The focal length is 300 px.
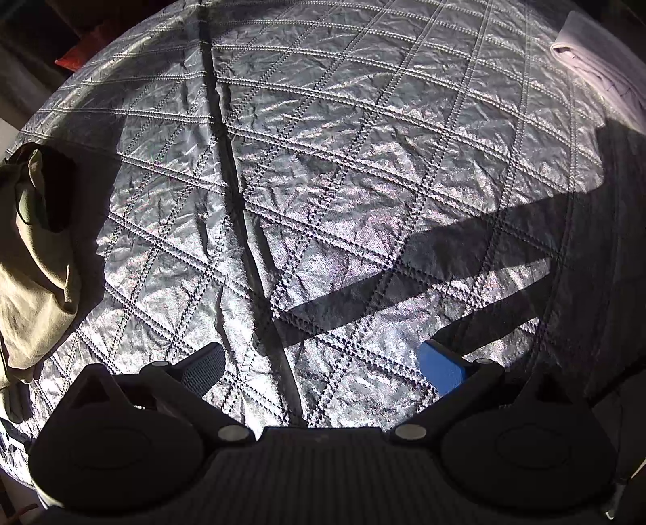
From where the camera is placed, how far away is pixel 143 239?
192 millimetres

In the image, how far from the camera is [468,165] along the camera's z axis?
16.4 cm

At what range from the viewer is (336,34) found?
0.678 ft

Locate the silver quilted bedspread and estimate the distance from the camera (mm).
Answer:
[343,182], 174 mm

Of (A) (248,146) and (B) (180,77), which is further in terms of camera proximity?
(B) (180,77)

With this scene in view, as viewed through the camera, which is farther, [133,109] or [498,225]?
[133,109]

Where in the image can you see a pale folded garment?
(598, 61)

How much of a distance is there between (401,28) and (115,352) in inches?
14.29

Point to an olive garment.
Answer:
[36,263]

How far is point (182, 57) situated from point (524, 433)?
15.14 inches

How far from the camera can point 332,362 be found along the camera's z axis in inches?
6.11

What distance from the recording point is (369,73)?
0.622 ft

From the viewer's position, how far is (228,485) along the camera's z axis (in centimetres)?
4.3

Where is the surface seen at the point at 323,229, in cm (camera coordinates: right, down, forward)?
(0.1, -2.6, 17.1)

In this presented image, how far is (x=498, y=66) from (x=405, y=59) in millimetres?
84

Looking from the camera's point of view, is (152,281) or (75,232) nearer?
(152,281)

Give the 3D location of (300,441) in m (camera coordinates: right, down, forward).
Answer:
(-0.004, 0.035, 0.056)

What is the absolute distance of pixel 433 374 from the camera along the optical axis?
119 mm

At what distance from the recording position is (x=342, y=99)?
189 mm

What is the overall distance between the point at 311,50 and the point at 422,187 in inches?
6.33
